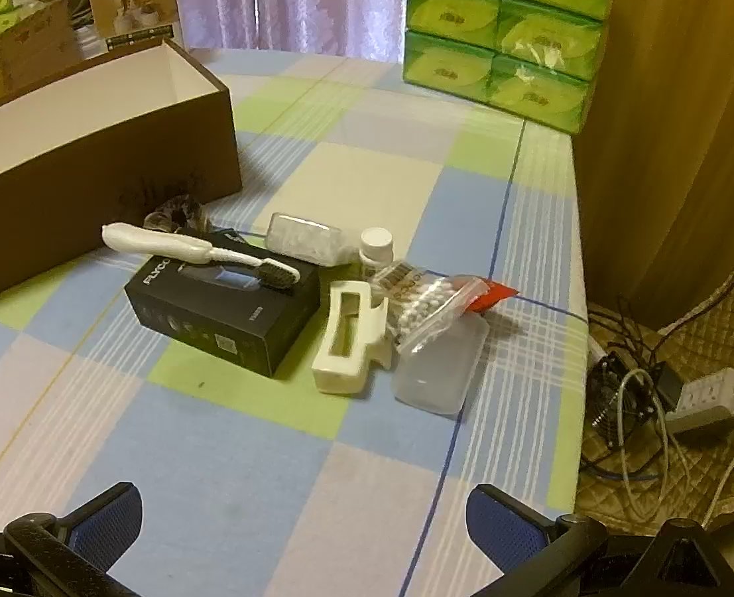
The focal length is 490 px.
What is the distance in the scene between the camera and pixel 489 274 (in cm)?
43.6

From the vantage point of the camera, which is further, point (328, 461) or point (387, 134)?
point (387, 134)

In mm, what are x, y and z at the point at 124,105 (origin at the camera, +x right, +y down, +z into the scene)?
(-313, -273, 579)

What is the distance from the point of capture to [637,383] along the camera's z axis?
61.5 cm

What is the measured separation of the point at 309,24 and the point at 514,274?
1.407 meters

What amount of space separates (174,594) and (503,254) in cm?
38.7

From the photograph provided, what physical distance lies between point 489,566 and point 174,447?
223 millimetres

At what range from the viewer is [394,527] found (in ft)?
0.929

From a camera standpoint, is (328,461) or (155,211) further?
(155,211)

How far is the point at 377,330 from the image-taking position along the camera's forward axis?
34.8cm

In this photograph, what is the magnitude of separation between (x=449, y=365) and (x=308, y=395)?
10.2 cm

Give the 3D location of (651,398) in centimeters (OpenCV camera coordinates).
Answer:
(40.6, 12.4, 61.0)

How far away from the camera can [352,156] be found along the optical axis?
1.809 feet

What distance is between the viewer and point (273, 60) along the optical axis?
0.759 metres

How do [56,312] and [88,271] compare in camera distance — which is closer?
[56,312]

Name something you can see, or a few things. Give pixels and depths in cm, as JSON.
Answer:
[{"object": "black box", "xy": [223, 322], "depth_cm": 32.8}]

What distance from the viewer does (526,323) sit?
401 mm

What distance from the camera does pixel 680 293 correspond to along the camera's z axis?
872mm
